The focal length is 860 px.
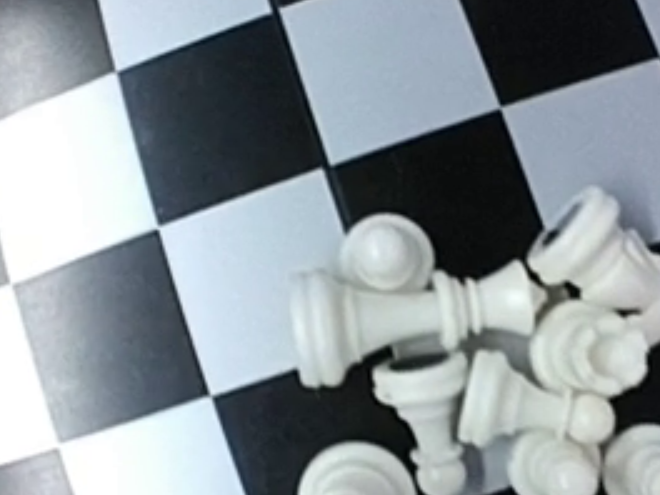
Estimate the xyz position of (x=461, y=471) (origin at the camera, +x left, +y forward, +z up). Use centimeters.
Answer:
(-2.1, 13.7, -3.7)

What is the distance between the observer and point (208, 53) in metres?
0.156

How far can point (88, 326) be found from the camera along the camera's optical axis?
0.153 metres

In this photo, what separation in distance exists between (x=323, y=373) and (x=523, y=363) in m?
0.034

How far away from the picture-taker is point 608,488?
0.135 meters

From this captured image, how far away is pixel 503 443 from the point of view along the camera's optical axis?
0.142 m

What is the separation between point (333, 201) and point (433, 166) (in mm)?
18

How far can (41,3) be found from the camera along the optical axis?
0.162m

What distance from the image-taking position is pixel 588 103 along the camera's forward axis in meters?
0.146

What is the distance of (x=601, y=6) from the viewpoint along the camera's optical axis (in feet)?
0.485

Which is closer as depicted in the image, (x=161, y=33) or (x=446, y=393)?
(x=446, y=393)

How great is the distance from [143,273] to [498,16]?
0.260ft

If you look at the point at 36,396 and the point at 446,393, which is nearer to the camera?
the point at 446,393

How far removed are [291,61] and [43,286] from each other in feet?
0.203

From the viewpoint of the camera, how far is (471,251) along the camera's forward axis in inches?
5.76

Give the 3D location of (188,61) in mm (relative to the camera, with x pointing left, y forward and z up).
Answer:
(27, 156, 35)

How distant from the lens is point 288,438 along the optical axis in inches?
5.78

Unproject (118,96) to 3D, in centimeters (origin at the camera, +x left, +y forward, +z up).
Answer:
(4.0, 15.7, 2.8)

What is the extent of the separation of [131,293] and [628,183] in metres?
0.091

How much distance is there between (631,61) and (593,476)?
0.074m
